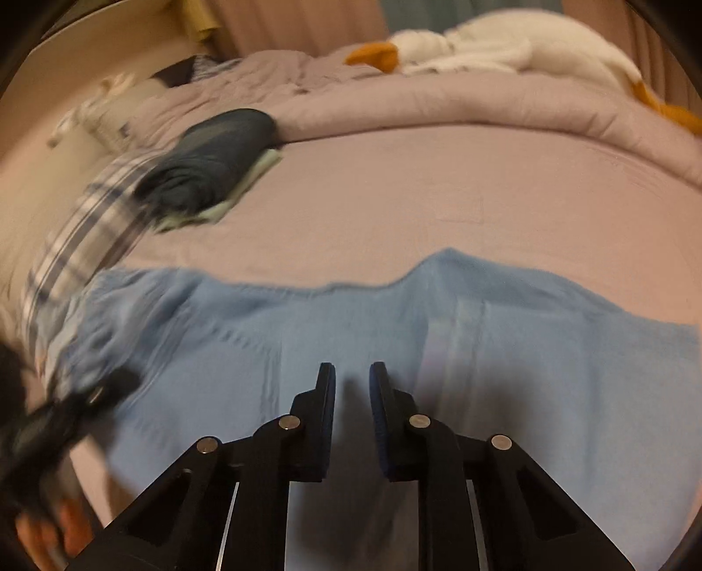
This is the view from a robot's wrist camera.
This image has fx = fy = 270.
14 cm: is the point at 231,175 farther than that from the camera?

yes

Depth ordering question: the point at 541,426 in front of the point at 205,203 relative to the camera?

yes

please estimate depth for the point at 445,226
(Unit: centimetres)

~19.3 cm

Between the point at 259,103 and the point at 216,168, which is nearer the lens?

the point at 216,168

